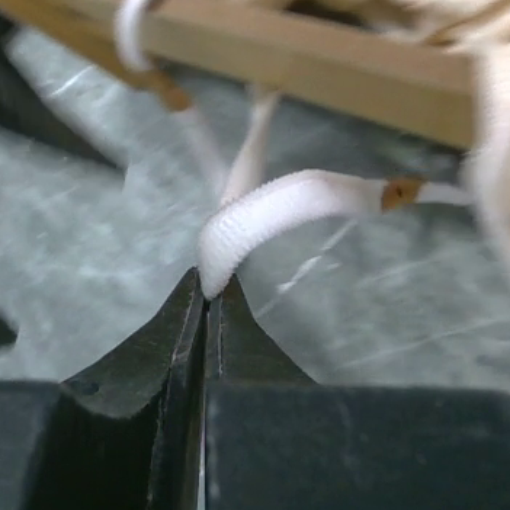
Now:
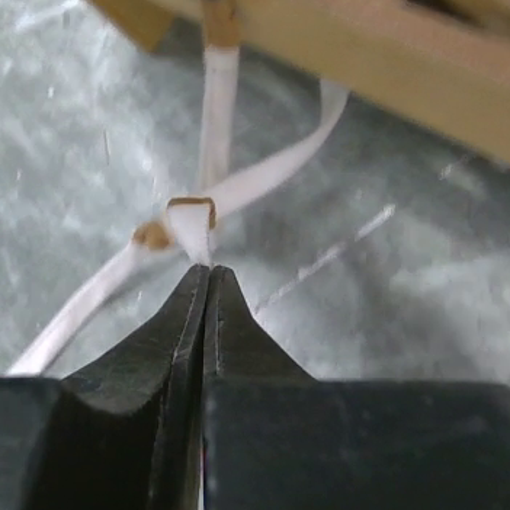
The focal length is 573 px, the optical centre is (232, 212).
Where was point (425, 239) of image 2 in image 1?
[386, 241]
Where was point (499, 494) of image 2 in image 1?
on the gripper
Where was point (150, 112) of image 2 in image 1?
[142, 165]
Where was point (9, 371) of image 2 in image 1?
hidden
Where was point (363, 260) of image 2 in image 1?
[335, 269]
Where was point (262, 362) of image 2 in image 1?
on the gripper
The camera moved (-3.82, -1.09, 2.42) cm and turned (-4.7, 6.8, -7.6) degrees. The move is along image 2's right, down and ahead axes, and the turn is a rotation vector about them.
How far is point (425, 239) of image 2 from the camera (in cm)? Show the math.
Same point in image 1: (386, 241)
Lens distortion: small
With the camera's turn undone = (386, 241) rotated by (4.7, -6.8, 7.6) degrees = (313, 209)
Parallax in x = 313 − 425 = -112 px
Pixels from centre = 313 − 232 = 81 px
Depth = (focal length × move right − pixels from centre × move ahead) ÷ parallax = (573 × (-3.82) − 81 × 2.42) ÷ (-112) = (-2188.86 − 196.02) ÷ (-112) = -2384.88 ÷ (-112) = 21.3 cm
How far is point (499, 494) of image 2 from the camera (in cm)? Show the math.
Same point in image 1: it moves with the camera, so can't triangulate
Depth by eye ≈ 3.0 cm
